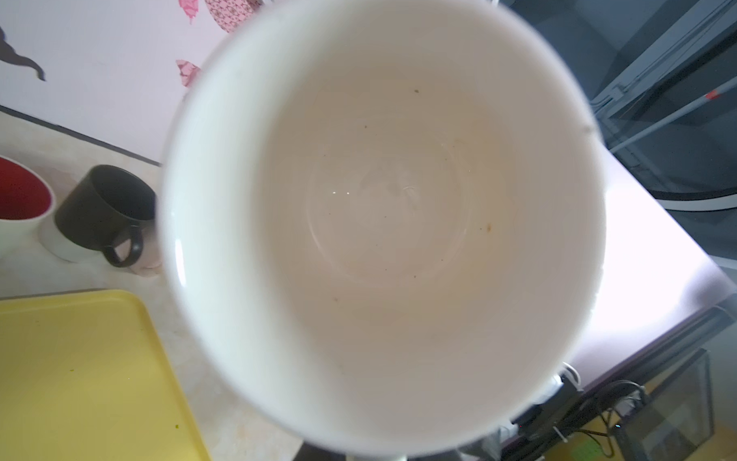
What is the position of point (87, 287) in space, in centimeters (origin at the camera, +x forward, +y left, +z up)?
(36.5, 36.5, -6.9)

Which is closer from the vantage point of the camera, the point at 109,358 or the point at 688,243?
the point at 109,358

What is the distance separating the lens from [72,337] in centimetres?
31.8

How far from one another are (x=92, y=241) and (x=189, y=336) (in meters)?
0.185

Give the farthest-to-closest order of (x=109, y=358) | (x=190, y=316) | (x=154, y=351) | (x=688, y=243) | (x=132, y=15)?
(x=688, y=243) > (x=132, y=15) > (x=154, y=351) > (x=109, y=358) > (x=190, y=316)

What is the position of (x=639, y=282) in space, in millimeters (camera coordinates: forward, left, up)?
(677, -688, -123)

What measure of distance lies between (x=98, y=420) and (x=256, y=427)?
217 millimetres

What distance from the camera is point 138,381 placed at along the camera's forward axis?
1.144 ft

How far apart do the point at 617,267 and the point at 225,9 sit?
1057 mm

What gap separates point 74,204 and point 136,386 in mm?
219

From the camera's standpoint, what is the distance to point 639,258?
68.1 centimetres

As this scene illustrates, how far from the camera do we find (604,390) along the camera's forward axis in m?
0.574

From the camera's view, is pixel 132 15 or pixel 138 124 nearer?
pixel 132 15

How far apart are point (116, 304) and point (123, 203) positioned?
0.132 metres

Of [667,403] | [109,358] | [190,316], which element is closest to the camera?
[190,316]

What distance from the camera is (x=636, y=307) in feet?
2.213

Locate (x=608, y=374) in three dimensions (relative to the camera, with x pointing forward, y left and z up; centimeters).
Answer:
(66.9, -59.3, -33.2)

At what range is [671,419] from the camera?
553 millimetres

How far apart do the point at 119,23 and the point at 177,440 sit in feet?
1.964

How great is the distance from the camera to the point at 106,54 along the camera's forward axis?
1.535ft

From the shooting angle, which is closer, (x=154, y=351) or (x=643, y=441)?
(x=154, y=351)

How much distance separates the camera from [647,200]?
27.01 inches

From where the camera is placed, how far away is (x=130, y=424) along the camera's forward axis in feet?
1.044
